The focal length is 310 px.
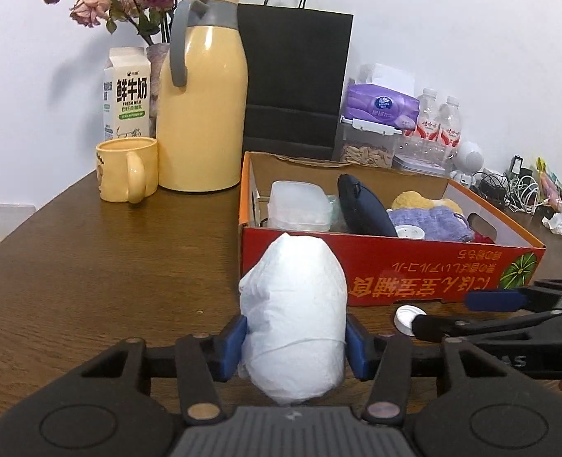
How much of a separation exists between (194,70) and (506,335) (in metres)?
0.43

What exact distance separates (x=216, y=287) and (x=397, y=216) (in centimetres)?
23.1

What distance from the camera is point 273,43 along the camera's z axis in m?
0.49

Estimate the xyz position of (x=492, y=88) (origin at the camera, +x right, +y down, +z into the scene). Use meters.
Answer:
(0.544, -0.378, 0.604)

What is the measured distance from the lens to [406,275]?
0.779 feet

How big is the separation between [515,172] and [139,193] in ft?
2.93

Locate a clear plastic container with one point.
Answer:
(299,212)

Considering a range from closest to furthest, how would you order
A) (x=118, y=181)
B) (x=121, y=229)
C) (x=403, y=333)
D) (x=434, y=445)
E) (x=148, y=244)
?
(x=434, y=445)
(x=403, y=333)
(x=148, y=244)
(x=121, y=229)
(x=118, y=181)

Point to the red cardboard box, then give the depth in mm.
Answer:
[440,274], 242 mm

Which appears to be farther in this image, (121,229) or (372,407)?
(121,229)

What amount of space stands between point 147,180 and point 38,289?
0.23 m

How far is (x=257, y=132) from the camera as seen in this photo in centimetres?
55.9

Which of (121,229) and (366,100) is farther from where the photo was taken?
(366,100)

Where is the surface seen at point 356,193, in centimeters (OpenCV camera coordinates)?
(6.6, -3.2, 26.6)

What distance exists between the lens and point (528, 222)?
566mm

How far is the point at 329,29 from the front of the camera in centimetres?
46.8

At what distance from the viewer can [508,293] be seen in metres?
0.20

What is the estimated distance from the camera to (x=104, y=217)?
0.35 m

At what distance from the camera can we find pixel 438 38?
21.94 inches

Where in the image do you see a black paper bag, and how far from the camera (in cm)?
(297, 80), 51.6 cm

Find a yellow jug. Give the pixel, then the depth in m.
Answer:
[201, 113], 0.401 m
